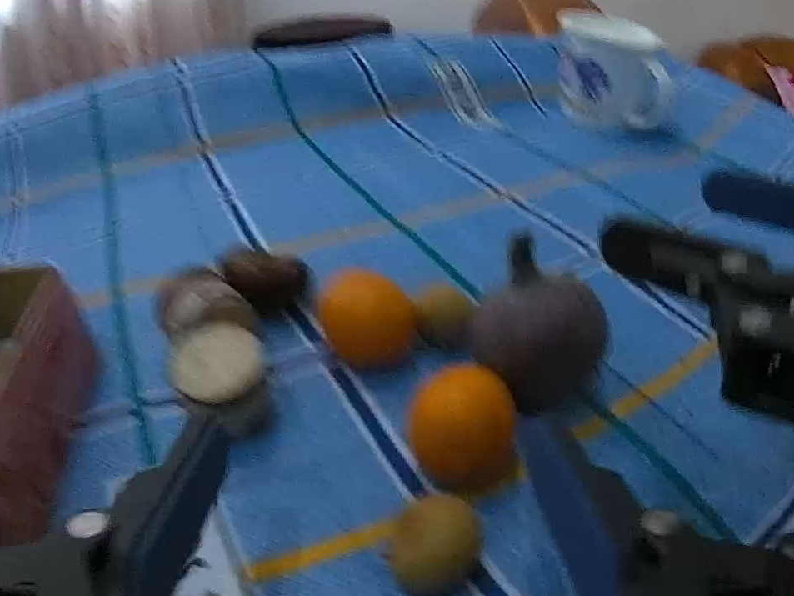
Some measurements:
A bar sliding in from the right side of the image would reach which one last, the orange @ x=369, y=318 or the white mug @ x=614, y=78?
the orange
If the arm was aimed at the orange @ x=369, y=318 but stopped at the white mug @ x=614, y=78, on which side of its target did it miss, left or right?
right
Suppose scene points in front of the lens get negative z values. Which object's z is the minimum of the two, the orange @ x=369, y=318 or the white mug @ x=614, y=78?
the white mug
If a printer prints this photo starting from its top edge, which of the orange @ x=369, y=318 or the white mug @ x=614, y=78 gets printed first?
the white mug
Reading the image from its top edge downward, does the orange @ x=369, y=318 come before the white mug @ x=614, y=78?
no
